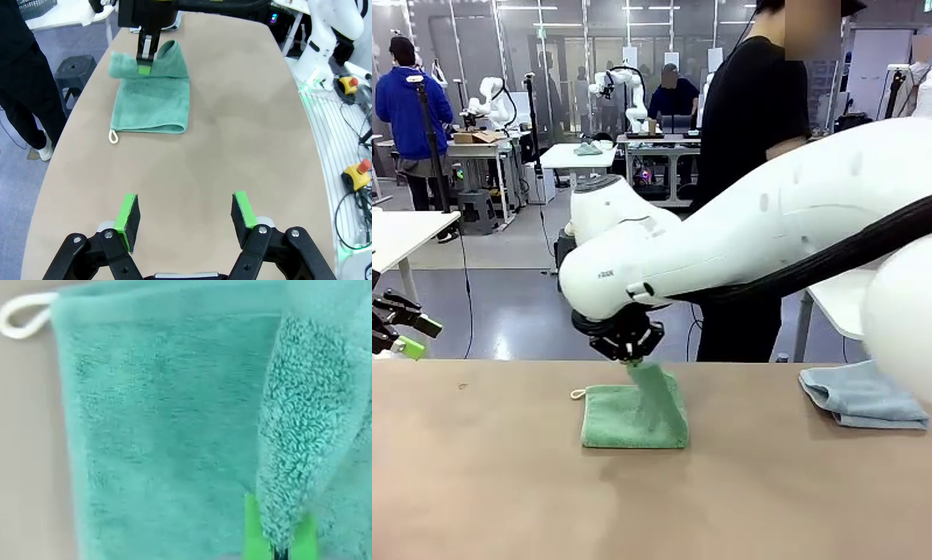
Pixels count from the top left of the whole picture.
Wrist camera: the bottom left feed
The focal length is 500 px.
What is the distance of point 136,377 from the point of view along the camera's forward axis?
0.764 ft

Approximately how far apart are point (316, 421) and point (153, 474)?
0.130 metres

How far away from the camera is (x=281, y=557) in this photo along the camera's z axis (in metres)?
0.130

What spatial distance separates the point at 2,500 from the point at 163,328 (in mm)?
129

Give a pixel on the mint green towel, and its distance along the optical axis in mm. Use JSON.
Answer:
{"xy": [236, 425], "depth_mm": 238}

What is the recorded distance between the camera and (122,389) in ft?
0.771

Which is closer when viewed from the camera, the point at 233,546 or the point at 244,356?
the point at 244,356

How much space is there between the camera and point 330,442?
0.428ft

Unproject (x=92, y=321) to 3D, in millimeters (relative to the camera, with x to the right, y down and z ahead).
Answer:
(-44, -44, 226)

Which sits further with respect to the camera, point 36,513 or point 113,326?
point 36,513

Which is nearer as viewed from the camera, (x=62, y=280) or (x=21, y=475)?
(x=62, y=280)

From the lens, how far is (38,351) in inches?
9.34

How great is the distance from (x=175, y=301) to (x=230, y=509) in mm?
107

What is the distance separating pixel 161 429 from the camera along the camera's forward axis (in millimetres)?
240

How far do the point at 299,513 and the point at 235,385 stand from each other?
0.358ft

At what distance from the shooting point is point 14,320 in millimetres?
234

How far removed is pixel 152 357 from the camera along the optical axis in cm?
22.9

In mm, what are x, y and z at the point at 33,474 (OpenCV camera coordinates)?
(-81, 28, 255)
